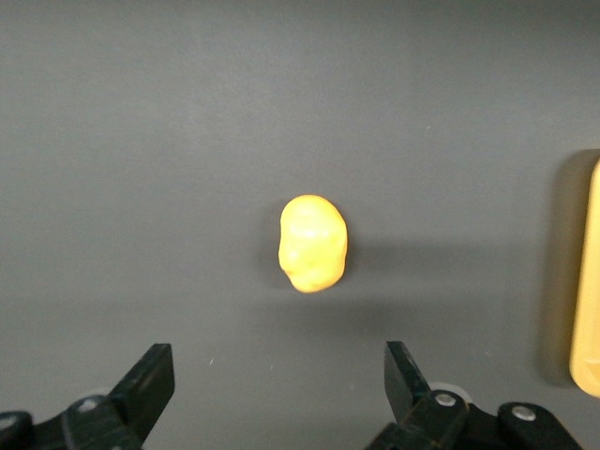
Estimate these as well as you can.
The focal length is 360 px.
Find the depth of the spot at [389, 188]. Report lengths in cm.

Somewhere near 36.6 cm.

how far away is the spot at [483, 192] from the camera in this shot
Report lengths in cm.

36.7 cm or so.

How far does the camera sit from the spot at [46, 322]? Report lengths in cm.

Close to 38.7 cm.

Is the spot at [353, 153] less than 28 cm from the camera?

No

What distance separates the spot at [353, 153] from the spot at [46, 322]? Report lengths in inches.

Estimated: 14.6 in.

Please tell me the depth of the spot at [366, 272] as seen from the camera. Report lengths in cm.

I'd estimate 37.9 cm.

